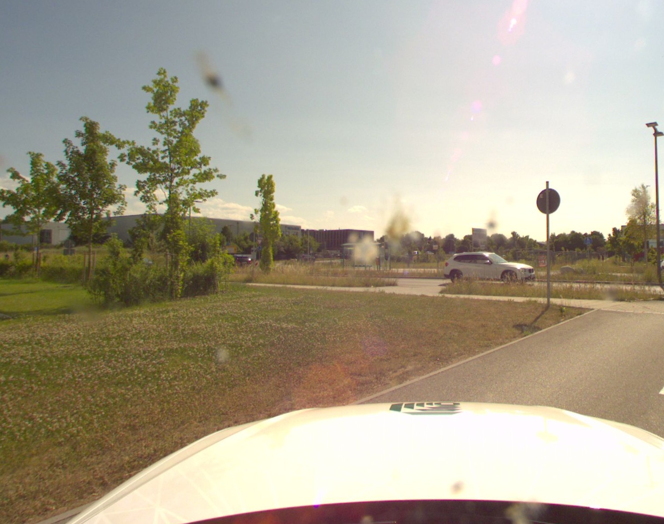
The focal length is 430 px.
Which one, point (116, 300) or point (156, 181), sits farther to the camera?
point (156, 181)

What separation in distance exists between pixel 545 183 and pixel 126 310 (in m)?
10.1

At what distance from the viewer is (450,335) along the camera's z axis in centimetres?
676

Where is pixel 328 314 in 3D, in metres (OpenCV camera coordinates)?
(0.04, 1.04, 9.06)

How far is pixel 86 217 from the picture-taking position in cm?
1954

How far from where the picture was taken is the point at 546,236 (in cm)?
913

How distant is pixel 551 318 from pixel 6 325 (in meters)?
10.3

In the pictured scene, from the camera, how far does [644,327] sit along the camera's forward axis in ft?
21.7

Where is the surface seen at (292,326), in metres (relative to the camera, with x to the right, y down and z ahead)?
(-0.58, 1.07, 7.75)

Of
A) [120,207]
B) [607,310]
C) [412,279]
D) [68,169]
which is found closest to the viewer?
[607,310]

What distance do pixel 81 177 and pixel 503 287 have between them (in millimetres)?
16578

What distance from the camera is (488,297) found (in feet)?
41.8

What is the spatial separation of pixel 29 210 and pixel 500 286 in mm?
23180

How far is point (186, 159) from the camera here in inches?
545

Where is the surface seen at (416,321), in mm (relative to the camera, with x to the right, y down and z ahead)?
(1634, 1096, 7969)

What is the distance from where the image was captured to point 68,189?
738 inches

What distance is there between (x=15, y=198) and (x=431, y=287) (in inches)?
806

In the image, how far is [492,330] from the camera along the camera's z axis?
23.3 feet

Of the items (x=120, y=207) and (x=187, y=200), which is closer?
(x=187, y=200)

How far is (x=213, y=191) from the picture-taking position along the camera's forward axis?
51.4ft

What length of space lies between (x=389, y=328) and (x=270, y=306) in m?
3.88

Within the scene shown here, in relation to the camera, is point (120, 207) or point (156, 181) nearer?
point (156, 181)

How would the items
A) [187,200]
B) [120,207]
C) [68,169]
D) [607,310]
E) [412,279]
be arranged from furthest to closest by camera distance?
[412,279] → [120,207] → [68,169] → [187,200] → [607,310]
